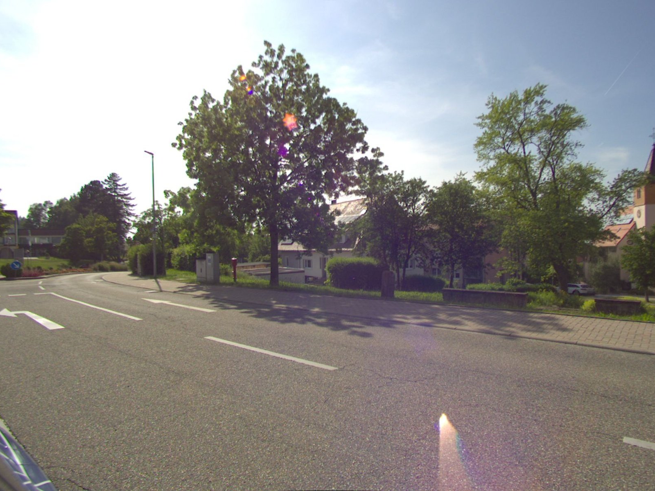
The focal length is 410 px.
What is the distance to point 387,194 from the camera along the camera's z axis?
2832cm

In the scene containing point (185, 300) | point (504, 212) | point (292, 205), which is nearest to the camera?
point (185, 300)

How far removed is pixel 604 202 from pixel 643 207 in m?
49.0

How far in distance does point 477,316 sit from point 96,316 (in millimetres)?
8813

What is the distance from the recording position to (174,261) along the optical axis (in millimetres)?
45373

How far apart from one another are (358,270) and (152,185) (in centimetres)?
1353

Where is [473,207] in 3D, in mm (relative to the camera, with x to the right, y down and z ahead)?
(9631, -2453, 26769)

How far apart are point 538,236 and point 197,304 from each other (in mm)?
24972

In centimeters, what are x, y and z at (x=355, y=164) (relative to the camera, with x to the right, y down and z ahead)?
(140, -388, 2011)

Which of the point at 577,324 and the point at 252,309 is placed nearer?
the point at 577,324

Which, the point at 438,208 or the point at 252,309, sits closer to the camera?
the point at 252,309

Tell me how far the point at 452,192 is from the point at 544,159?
352 inches

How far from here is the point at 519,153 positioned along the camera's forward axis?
3352cm

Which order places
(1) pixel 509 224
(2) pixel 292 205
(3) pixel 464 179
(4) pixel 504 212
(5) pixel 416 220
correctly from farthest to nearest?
(4) pixel 504 212, (3) pixel 464 179, (1) pixel 509 224, (5) pixel 416 220, (2) pixel 292 205

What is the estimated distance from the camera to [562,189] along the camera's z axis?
3018 centimetres

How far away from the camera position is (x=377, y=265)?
81.7 ft

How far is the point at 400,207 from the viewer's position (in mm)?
26229

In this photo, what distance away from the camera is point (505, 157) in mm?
30761

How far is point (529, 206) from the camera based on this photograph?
33400 mm

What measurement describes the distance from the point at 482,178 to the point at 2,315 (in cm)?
3375

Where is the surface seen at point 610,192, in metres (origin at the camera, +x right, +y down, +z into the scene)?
(22.28, -4.02, 31.84)

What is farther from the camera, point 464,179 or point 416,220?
point 464,179

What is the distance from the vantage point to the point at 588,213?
31.0 metres
